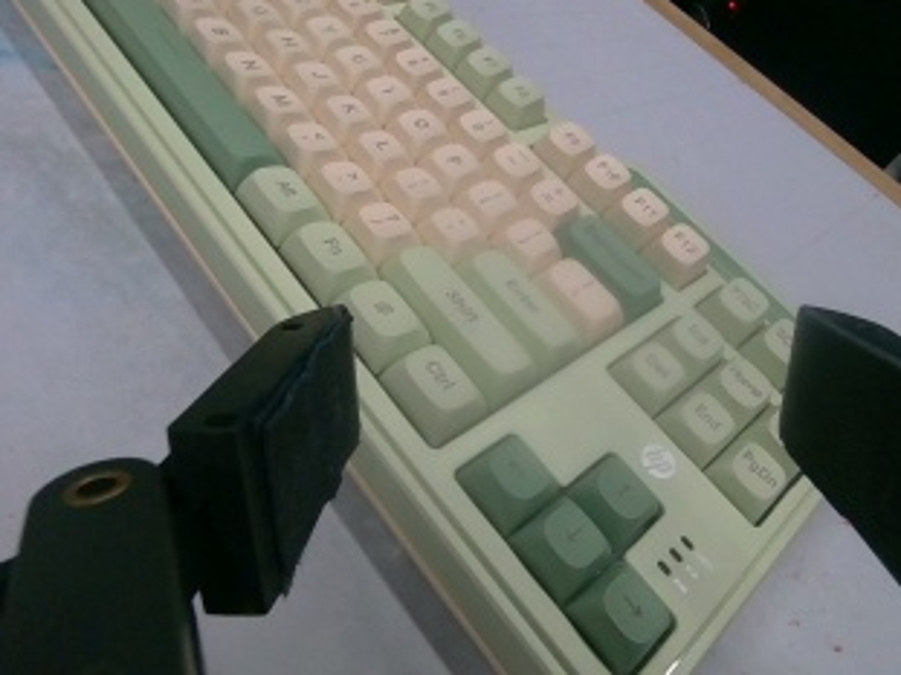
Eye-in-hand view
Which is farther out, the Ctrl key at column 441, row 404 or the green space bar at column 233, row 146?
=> That's the green space bar.
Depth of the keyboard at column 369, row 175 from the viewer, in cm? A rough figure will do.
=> About 19 centimetres from the camera.
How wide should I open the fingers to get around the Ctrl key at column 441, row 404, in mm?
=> About 17 millimetres, judging by the image.
